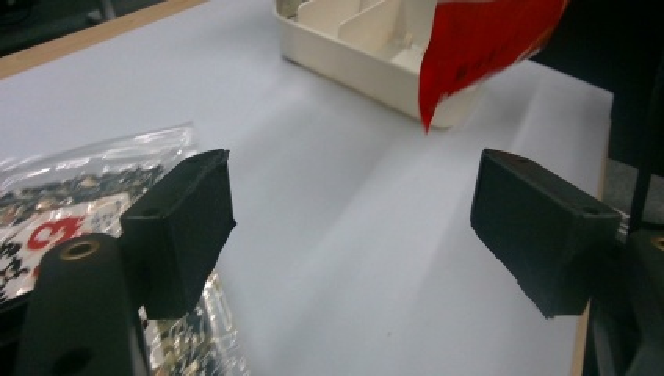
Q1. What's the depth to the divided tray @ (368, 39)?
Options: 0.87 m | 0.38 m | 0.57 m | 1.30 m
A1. 0.38 m

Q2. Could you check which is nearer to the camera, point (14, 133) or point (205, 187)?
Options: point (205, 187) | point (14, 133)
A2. point (205, 187)

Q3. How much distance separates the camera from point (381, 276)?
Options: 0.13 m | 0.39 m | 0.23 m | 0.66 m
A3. 0.23 m

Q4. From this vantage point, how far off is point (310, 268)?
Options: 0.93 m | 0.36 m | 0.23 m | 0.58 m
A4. 0.23 m

